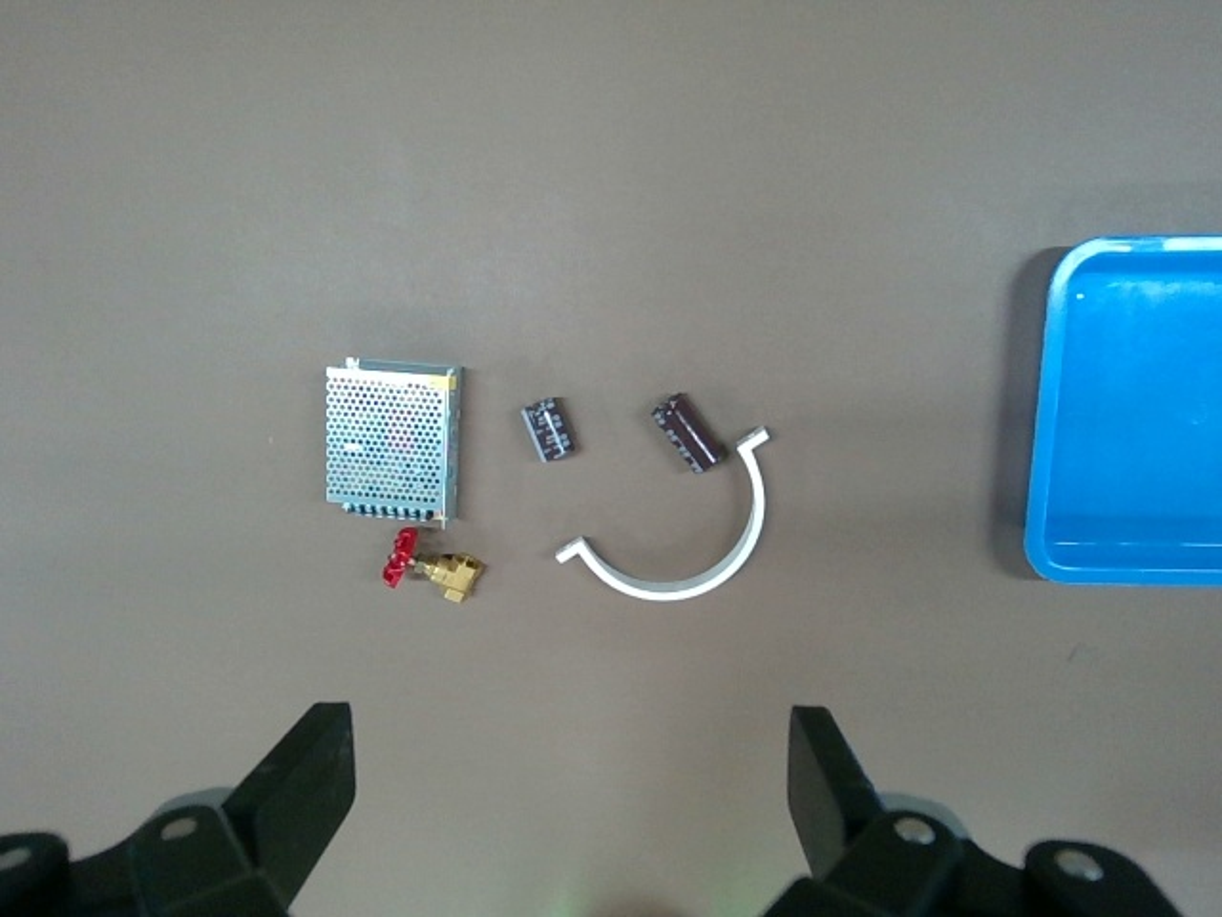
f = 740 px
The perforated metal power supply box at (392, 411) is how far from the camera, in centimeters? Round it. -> Around 58 centimeters.
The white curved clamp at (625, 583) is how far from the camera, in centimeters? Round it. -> Around 61 centimeters.
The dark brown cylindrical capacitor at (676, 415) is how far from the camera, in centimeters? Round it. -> Around 59 centimeters.
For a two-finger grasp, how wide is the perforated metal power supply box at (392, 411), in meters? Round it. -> Around 0.11 meters.
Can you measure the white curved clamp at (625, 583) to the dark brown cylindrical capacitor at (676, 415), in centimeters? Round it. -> Around 15 centimeters.
